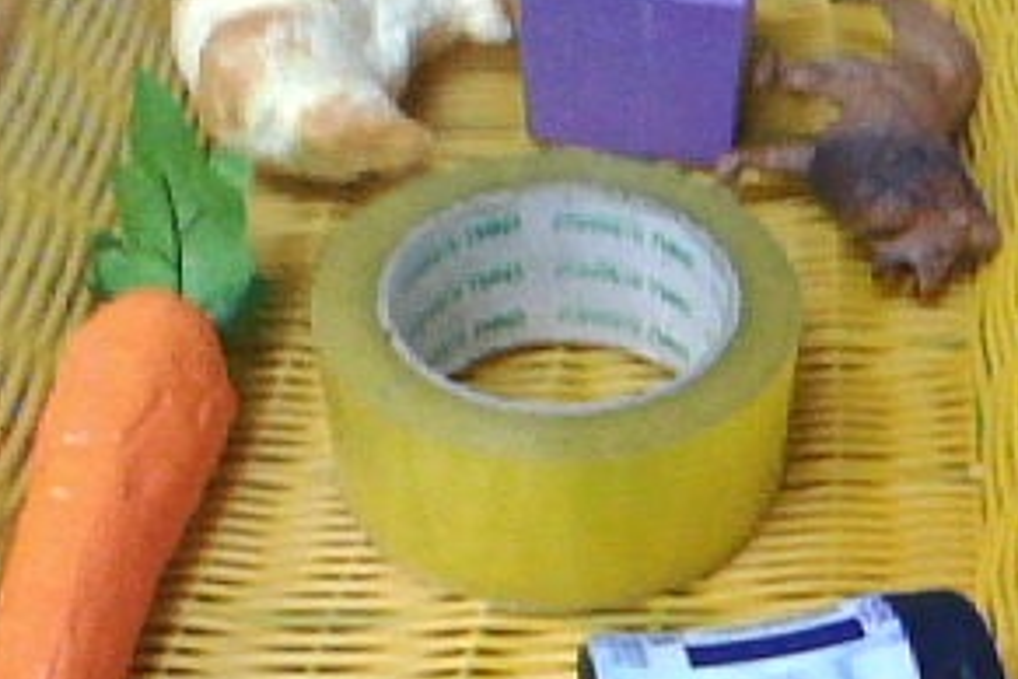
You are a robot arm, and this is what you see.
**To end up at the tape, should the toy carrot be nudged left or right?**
right

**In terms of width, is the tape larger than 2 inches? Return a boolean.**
true

